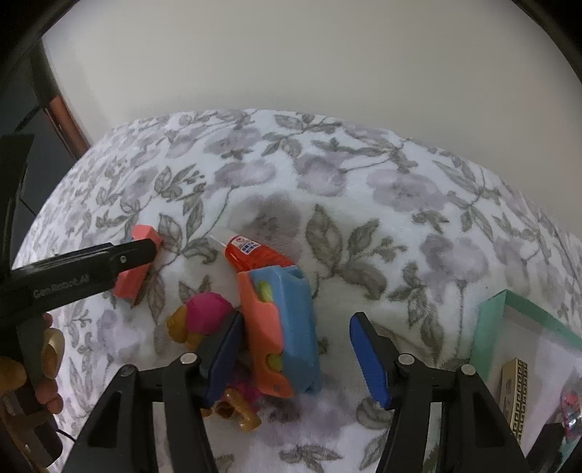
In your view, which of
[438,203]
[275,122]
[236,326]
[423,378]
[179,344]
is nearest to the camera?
[423,378]

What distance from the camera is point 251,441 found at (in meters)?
0.102

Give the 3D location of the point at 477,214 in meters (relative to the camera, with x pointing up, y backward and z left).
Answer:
(0.041, -0.164, -0.180)

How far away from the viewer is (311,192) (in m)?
0.189

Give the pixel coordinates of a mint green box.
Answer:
[491, 320]

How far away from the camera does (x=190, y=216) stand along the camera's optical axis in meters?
0.191

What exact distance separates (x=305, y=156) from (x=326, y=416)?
22.6cm

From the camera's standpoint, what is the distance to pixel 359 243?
0.525 ft

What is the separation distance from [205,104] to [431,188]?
40.7cm

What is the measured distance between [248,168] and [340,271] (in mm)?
142

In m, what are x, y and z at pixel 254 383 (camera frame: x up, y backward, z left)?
(-0.075, -0.115, 0.024)

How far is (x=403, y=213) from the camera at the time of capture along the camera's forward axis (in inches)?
6.67

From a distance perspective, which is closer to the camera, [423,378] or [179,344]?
[423,378]

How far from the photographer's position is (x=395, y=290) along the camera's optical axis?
14.1cm

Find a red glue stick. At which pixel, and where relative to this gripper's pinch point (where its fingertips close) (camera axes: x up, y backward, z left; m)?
[250,254], offset (0.037, -0.014, 0.030)

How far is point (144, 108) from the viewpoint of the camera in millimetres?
394

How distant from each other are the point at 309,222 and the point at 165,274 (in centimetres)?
12.7

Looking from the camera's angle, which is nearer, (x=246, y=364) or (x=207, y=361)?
(x=207, y=361)

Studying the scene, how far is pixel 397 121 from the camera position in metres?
0.228
